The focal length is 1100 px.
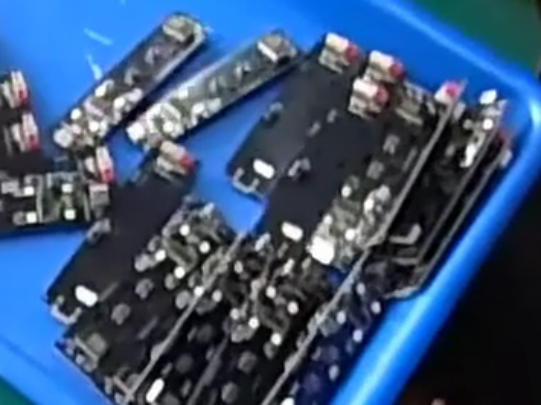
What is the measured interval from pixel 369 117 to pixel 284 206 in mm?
57

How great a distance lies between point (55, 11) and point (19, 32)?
0.070ft

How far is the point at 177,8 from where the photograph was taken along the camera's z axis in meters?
0.528

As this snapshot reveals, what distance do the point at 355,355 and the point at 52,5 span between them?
8.68 inches

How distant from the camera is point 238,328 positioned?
0.446 m

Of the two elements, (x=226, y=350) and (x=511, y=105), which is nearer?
(x=226, y=350)

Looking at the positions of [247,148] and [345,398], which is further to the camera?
[247,148]

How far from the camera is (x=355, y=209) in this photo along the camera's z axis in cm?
48.1

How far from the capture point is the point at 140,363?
437 millimetres

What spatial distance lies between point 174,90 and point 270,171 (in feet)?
0.195

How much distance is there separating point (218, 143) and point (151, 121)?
0.104ft

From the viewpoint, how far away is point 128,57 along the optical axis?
0.509 meters

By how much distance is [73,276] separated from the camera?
0.453m

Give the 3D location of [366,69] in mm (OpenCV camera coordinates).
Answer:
(44, -62, 520)

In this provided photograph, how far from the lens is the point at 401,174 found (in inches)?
19.13

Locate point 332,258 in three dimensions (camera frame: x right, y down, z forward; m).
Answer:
(0.026, 0.023, 0.472)

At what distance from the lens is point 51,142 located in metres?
0.479

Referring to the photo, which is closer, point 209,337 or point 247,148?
point 209,337

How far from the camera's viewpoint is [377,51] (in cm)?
52.5

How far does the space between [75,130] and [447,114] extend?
0.164 meters

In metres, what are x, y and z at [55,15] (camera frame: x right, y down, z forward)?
(-0.103, -0.090, 0.520)
